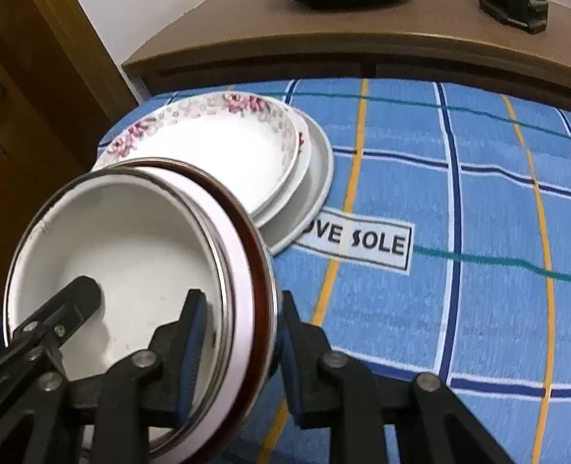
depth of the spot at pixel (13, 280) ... 0.099 m
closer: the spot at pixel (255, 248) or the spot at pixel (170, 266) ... The spot at pixel (255, 248)
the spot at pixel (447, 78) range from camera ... 0.297 m
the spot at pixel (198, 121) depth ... 0.278 m
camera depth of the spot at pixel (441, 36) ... 0.260 m
